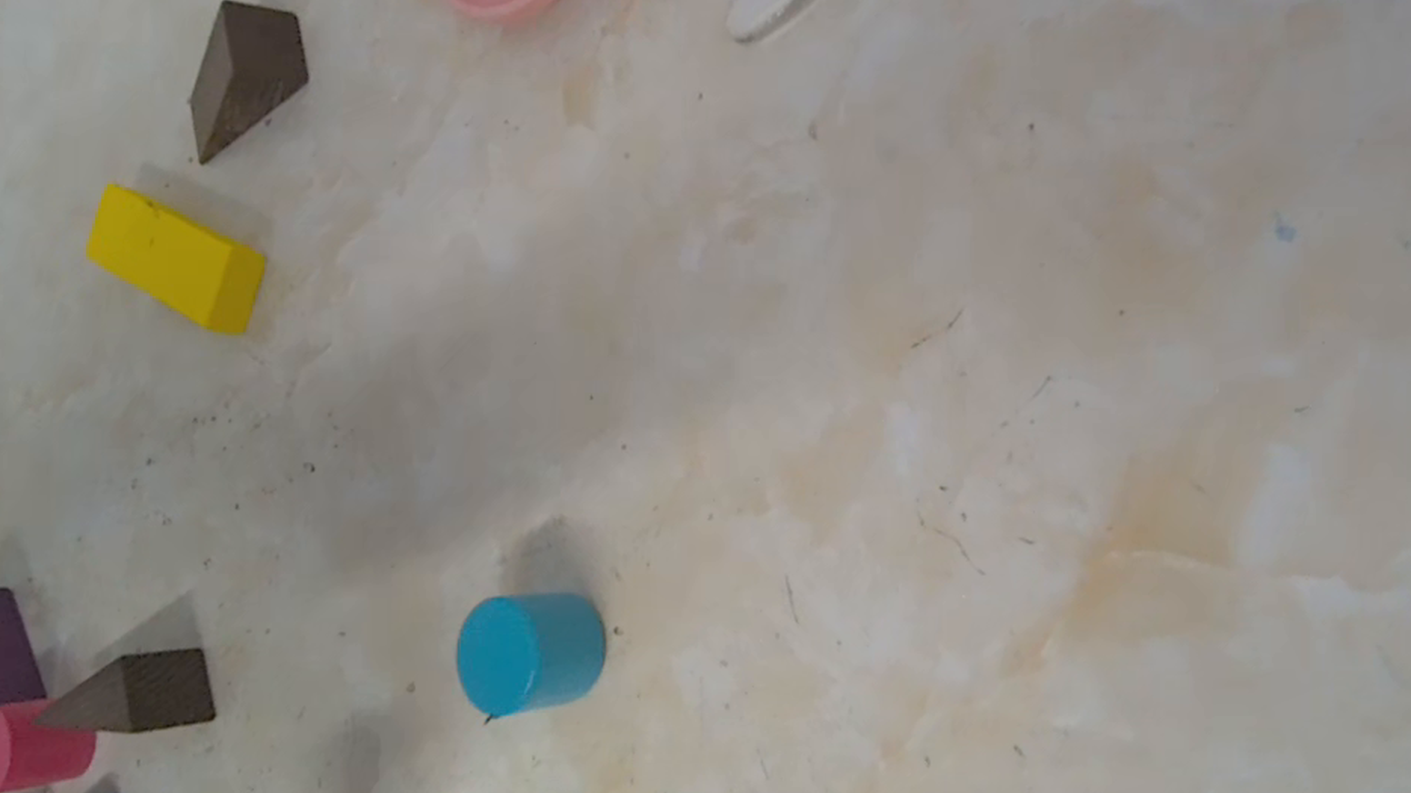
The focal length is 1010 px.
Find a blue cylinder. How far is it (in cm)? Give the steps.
Position in the image: (531, 644)
Edge pixels: (458, 665), (603, 636)
Size in the image = sqrt((603 - 458)^2 + (665 - 636)^2) = 148 px
True size: about 3.9 cm
Depth = focal length * true size / size in the image = 1010 * 3.9 / 148 = 26.6 cm
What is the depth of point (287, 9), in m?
0.386
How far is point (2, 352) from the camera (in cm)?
45.8
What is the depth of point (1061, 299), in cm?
23.8
